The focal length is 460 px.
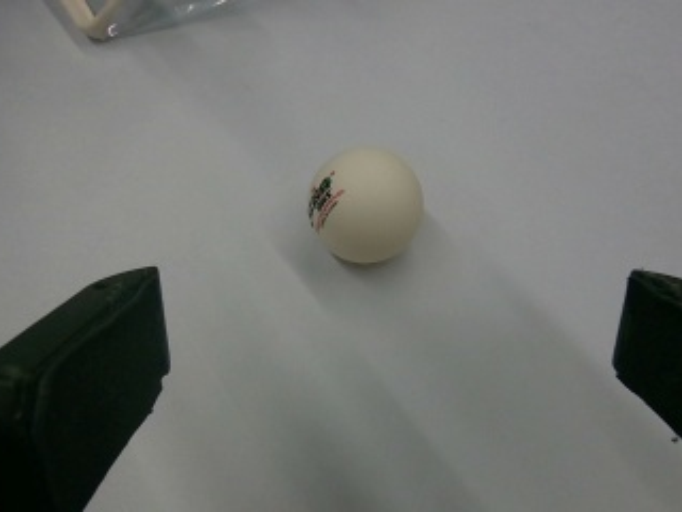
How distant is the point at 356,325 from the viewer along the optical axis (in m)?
0.16

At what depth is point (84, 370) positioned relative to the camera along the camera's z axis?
63 millimetres

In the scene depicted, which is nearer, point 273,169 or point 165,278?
point 165,278

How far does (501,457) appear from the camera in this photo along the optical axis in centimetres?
13.8

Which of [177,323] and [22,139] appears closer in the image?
[177,323]

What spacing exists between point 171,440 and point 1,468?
3.42 inches

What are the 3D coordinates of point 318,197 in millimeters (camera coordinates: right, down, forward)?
(-7, -19, 148)

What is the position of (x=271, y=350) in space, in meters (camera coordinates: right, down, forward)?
(-0.023, 0.031, 0.152)

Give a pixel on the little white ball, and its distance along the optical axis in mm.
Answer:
(365, 203), 143 mm

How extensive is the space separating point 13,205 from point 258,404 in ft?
0.40

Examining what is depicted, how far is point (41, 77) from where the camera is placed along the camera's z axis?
0.21 metres

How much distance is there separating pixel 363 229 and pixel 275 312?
0.04 m

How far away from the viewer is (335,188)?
144 mm

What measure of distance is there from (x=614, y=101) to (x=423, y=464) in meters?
0.20

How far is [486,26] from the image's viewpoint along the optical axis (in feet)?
0.81

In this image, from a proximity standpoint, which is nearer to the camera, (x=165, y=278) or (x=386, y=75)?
(x=165, y=278)

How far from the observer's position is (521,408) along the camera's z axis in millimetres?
145

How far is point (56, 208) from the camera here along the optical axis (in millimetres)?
177
